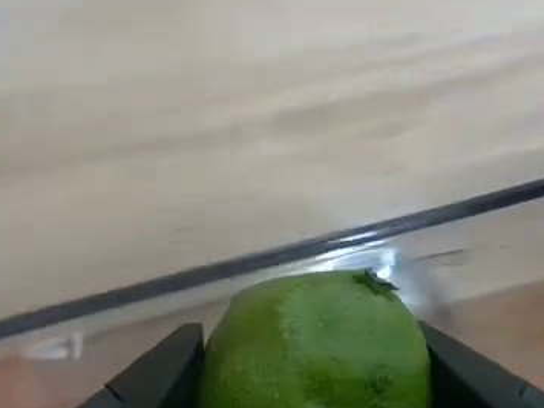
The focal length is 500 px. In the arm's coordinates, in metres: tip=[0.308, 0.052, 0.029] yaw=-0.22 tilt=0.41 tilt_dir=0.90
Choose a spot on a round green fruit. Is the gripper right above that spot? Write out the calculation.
Round green fruit: pixel (311, 401)
Where the gripper would land: (303, 350)
Gap right in the image ≈ -0.008 m
Gap up in the image ≈ -0.003 m
Image right, in the arm's axes = (cos(yaw), sin(yaw)) = (cos(-0.22), sin(-0.22)) = (0.976, -0.218)
Image up, in the arm's axes = (-sin(yaw), cos(yaw)) = (0.218, 0.976)
Move = gap right × image right + gap up × image up = -0.008 × (0.976, -0.218) + (-0.003) × (0.218, 0.976) = (-0.008, -0.001) m
Goal = tip + move = (0.308, 0.052) + (-0.008, -0.001) = (0.300, 0.051) m
Distance to move = √((-0.008)² + (-0.001)²) = 0.008 m
Lined up (within 0.02 m)? 0.008 < 0.02, so yes
